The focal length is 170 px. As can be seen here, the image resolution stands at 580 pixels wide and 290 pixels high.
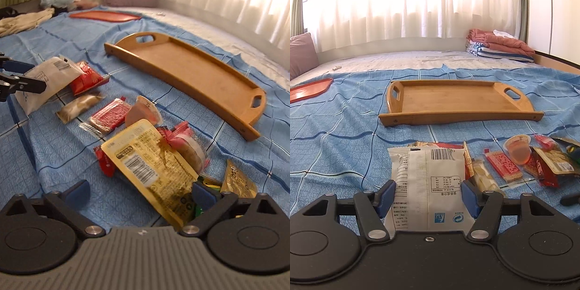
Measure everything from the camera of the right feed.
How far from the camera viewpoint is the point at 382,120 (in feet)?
1.057

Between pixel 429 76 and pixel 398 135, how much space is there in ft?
1.284

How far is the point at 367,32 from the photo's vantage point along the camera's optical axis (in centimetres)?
130.3

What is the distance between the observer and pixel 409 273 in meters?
0.042

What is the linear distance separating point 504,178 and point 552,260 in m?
0.187

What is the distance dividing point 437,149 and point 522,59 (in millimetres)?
1530

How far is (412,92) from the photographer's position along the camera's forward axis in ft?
1.570

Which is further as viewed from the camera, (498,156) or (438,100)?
(438,100)

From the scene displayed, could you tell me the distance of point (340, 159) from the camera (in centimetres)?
21.9

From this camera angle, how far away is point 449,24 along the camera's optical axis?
1361 millimetres

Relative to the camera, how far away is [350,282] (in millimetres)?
35

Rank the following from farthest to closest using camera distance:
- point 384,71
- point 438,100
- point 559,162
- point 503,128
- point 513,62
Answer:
1. point 513,62
2. point 384,71
3. point 438,100
4. point 503,128
5. point 559,162

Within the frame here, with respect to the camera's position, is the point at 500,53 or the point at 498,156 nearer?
the point at 498,156

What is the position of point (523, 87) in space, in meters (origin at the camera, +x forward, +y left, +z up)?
(0.583, -0.338, 0.216)

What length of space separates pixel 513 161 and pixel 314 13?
1.996 metres

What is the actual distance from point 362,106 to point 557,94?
0.718 metres

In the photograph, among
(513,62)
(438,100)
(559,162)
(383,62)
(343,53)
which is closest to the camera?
(559,162)

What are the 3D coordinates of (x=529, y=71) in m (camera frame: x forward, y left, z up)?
(0.841, -0.549, 0.421)

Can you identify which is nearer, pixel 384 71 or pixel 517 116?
pixel 517 116

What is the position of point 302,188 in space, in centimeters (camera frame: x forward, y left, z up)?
(18.4, 18.2, -6.1)

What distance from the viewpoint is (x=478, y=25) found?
1.442 metres

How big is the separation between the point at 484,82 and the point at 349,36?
57.83 inches

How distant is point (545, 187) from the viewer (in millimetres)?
203
